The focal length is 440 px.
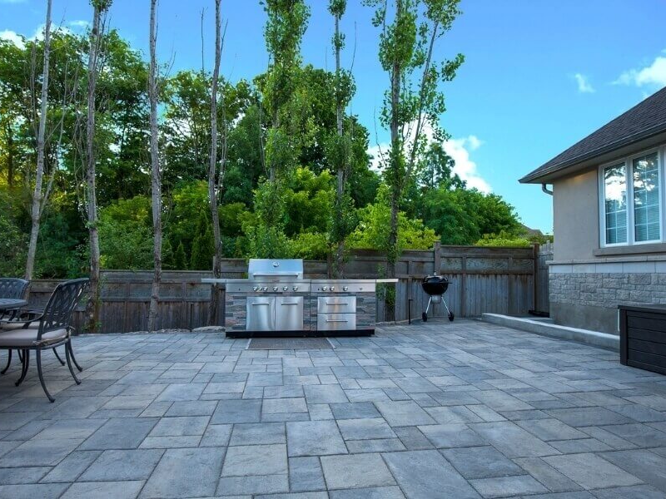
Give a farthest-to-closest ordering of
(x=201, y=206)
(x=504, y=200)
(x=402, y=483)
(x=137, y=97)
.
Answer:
(x=504, y=200)
(x=137, y=97)
(x=201, y=206)
(x=402, y=483)

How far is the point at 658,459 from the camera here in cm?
214

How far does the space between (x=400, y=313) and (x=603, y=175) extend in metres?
3.93

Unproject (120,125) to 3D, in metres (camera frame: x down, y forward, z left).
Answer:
(-4.11, 14.71, 7.07)

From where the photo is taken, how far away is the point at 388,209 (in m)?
7.98

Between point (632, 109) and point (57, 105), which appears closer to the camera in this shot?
point (632, 109)

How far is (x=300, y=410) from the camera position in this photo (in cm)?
292

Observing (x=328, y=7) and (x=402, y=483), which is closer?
(x=402, y=483)

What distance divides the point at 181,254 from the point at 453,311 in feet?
22.9

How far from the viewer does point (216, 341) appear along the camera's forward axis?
5.95m

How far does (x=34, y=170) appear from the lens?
1206 centimetres

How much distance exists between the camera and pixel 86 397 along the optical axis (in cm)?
323

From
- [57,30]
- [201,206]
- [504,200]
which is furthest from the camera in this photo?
[504,200]

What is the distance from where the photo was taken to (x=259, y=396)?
10.7 feet

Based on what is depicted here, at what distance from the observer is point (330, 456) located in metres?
2.18

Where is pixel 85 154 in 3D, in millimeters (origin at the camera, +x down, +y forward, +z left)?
(-1625, 7552, 4222)

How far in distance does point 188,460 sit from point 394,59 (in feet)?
22.9

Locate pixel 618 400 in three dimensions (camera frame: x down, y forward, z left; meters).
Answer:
(1.09, 3.15, -2.05)

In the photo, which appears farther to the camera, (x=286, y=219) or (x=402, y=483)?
(x=286, y=219)

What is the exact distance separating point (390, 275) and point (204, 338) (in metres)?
3.27

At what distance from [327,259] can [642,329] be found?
4.75 metres

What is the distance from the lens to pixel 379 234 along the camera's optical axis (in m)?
7.79

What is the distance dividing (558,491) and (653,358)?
119 inches
